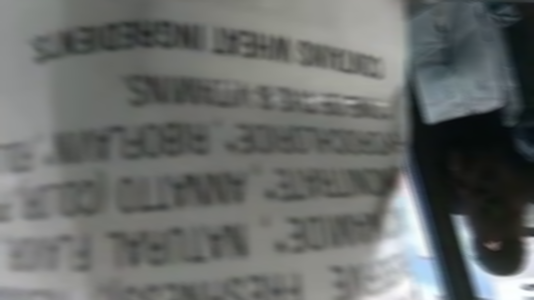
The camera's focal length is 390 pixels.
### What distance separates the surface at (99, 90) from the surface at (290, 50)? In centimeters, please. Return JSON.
{"result_cm": 2.6}

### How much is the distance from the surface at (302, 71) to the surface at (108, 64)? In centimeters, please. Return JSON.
{"result_cm": 2.6}

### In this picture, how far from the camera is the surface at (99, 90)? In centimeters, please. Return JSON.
{"result_cm": 5.0}

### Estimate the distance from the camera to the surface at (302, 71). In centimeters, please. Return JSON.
{"result_cm": 5.5}

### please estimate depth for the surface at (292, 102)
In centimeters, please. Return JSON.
{"result_cm": 5.5}

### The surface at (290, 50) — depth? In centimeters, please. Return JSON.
{"result_cm": 5.4}

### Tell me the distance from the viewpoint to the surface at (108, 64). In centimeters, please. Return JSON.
{"result_cm": 5.0}

